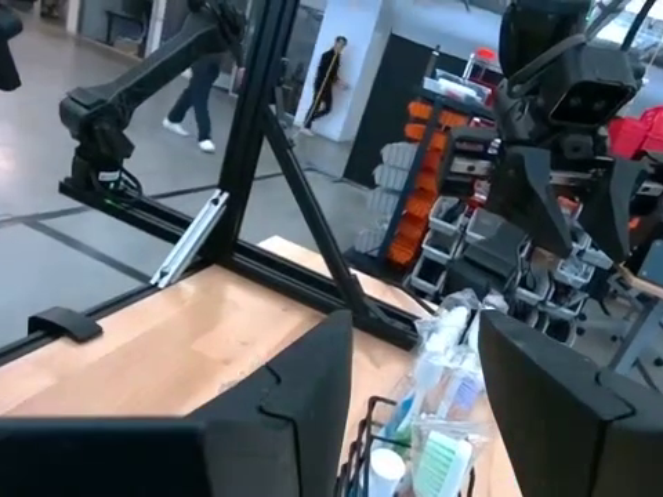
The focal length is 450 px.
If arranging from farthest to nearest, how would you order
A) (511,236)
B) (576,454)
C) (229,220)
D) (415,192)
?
(415,192) → (229,220) → (511,236) → (576,454)

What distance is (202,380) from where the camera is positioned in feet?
1.439

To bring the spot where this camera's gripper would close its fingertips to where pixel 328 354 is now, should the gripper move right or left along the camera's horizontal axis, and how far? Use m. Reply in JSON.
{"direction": "left", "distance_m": 0.021}

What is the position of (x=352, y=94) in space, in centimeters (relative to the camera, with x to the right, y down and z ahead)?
(24.0, -163.5, 471.7)

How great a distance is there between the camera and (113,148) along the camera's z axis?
69.6 cm

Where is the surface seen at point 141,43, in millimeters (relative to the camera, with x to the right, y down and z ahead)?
(-2069, -2254, 5061)

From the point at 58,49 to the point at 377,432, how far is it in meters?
5.782

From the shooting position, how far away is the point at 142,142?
3.922 m

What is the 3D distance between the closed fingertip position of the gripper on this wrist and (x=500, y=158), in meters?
0.242

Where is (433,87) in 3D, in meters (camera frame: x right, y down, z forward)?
(0.565, -0.889, 2.411)

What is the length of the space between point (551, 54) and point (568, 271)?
185.2cm

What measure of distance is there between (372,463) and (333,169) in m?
4.270

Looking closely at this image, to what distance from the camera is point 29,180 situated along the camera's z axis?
267.2 centimetres

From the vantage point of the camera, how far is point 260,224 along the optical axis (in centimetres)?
297.6

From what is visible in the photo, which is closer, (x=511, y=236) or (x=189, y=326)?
(x=189, y=326)

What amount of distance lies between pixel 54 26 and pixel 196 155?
2.733m

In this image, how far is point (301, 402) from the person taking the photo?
2.46 inches

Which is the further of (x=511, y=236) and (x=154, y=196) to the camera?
(x=154, y=196)

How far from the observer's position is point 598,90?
283 millimetres

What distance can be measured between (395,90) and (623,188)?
3758mm

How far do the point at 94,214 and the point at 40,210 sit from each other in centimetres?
23.9

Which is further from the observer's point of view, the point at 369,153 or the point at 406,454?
the point at 369,153

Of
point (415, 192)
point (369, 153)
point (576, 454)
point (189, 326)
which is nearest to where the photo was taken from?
point (576, 454)

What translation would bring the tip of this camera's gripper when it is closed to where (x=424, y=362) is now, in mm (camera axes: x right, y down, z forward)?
(32, 44, 135)

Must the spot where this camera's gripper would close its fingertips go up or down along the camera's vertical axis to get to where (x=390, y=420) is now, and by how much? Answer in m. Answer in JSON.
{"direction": "down", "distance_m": 0.100}

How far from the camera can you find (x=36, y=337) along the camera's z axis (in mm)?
431

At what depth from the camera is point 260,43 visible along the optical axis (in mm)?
553
